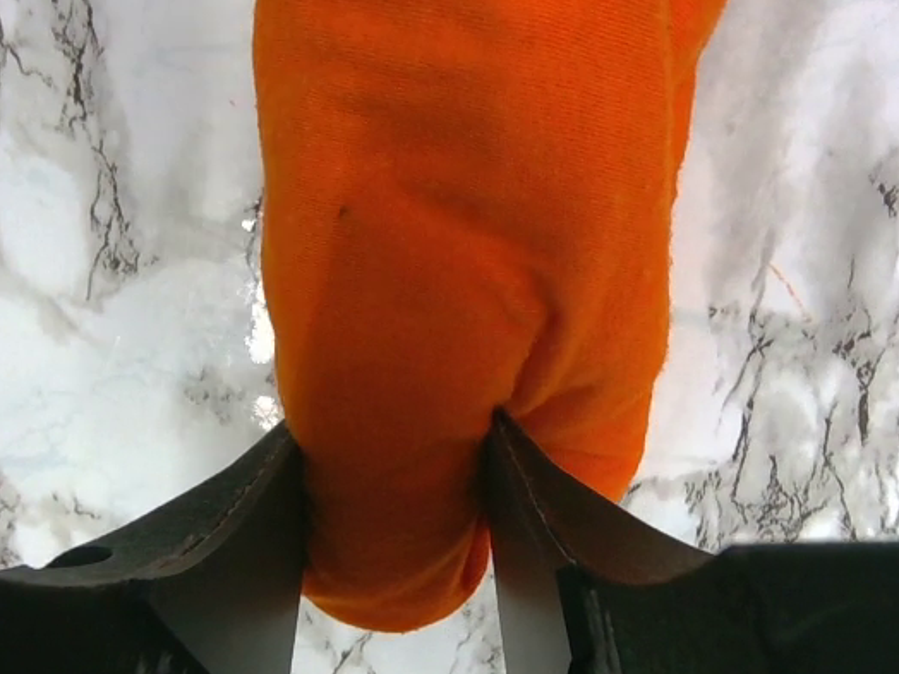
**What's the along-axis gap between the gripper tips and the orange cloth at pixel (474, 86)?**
Around 1.0 centimeters forward.

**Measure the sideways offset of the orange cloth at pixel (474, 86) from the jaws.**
Estimate: 1.3 centimeters right.

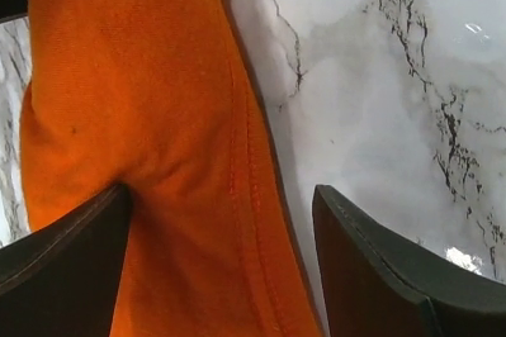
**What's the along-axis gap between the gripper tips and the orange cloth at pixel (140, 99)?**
Around 1.6 centimeters forward.

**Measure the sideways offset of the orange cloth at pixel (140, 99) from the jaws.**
Estimate: 2.1 centimeters left.

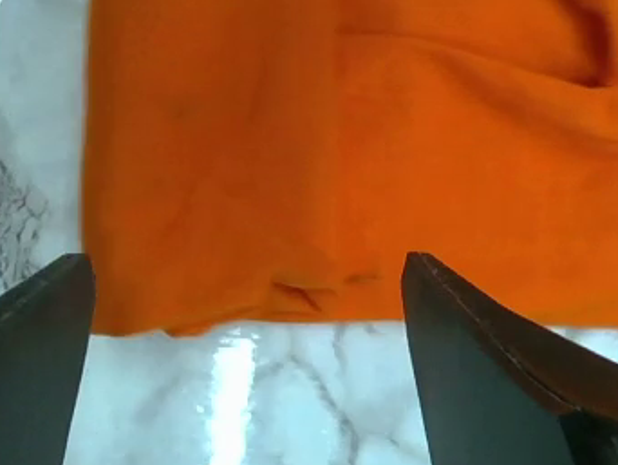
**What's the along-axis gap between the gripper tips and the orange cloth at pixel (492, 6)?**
Around 11.7 centimeters forward.

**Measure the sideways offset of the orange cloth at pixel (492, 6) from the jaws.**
Estimate: 8.1 centimeters right.

